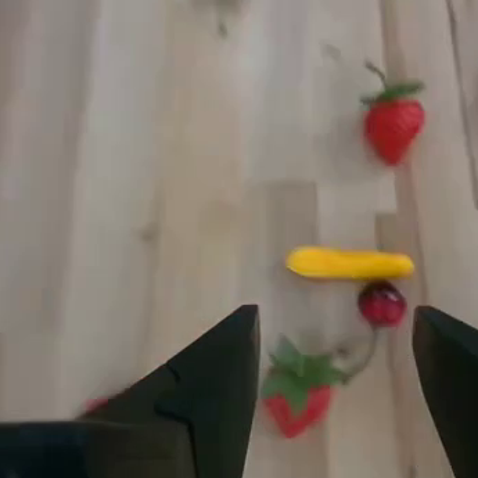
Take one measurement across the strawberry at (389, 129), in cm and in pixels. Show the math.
Real size ≈ 4.3 cm
Edges: (385, 161), (397, 83)
Apparent size = √((397 - 385)² + (161 - 83)²) = 79 px
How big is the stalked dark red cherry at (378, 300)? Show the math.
Real size ≈ 2.4 cm
Edges: (365, 287), (400, 322)
Apparent size = √((400 - 365)² + (322 - 287)²) = 49 px
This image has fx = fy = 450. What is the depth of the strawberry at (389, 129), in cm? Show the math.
Distance = focal length · real size / apparent size = 450 · 4.3 / 79 = 24.5 cm
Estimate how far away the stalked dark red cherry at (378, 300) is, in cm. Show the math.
Distance = focal length · real size / apparent size = 450 · 2.4 / 49 = 22.0 cm
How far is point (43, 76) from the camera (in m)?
0.274
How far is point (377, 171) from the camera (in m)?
0.254
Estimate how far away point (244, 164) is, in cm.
25.4
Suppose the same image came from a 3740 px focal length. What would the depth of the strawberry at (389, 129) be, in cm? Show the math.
Distance = focal length · real size / apparent size = 3740 · 4.3 / 79 = 203.6 cm
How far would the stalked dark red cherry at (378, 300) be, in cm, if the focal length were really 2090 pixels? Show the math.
Distance = focal length · real size / apparent size = 2090 · 2.4 / 49 = 102.4 cm
